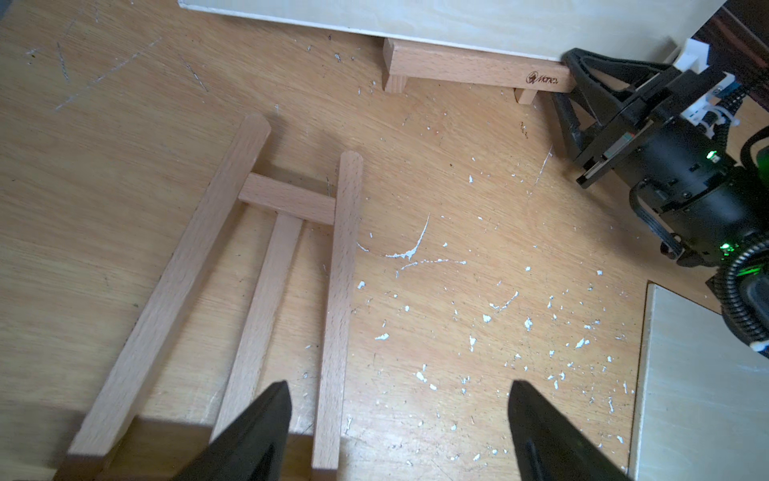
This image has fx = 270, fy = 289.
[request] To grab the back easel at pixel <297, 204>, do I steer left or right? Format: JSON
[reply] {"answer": "left"}
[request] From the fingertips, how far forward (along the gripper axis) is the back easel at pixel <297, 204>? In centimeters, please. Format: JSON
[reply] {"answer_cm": 12.1}
